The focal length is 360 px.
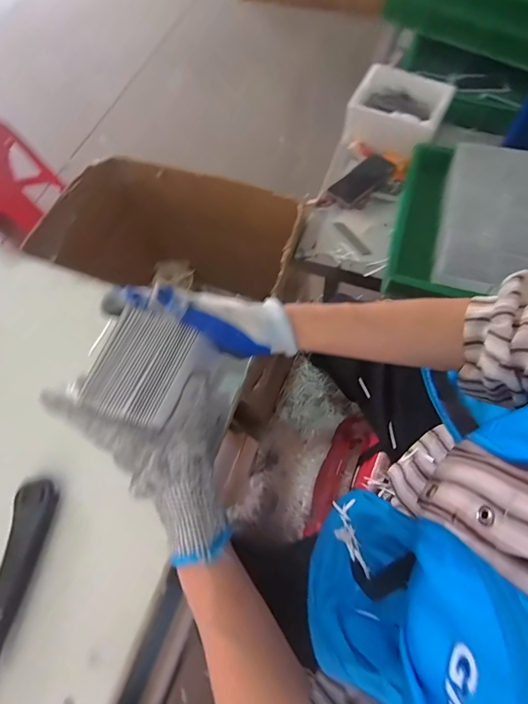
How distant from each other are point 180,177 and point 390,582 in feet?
2.691

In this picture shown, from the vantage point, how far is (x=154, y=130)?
6.412 ft

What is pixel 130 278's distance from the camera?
122.3cm

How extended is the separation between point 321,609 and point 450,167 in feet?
2.623

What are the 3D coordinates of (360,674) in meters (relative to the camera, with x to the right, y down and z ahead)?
(0.108, 0.355, 0.429)

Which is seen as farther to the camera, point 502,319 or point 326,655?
point 326,655

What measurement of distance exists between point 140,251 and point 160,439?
38.65 inches

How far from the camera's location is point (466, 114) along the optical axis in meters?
0.801

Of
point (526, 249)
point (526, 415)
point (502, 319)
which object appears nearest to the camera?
point (526, 415)

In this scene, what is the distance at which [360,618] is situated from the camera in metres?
0.446

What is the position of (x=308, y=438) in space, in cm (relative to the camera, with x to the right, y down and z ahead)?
(12.7, 23.5, 102.7)

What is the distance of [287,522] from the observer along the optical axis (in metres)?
1.028

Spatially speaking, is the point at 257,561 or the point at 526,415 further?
the point at 257,561

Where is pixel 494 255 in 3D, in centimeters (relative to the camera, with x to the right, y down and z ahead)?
(39.5, -16.7, 59.2)

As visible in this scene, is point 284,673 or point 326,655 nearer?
point 284,673

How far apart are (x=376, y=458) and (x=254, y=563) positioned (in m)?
0.576

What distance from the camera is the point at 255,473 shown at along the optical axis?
1056mm

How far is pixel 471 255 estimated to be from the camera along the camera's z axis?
593mm

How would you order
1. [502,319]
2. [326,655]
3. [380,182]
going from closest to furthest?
[502,319]
[326,655]
[380,182]

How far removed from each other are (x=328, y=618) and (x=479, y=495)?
1.031ft

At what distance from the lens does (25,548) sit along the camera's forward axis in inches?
13.46

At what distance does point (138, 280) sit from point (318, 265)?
2.433ft

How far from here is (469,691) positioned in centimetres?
20.0
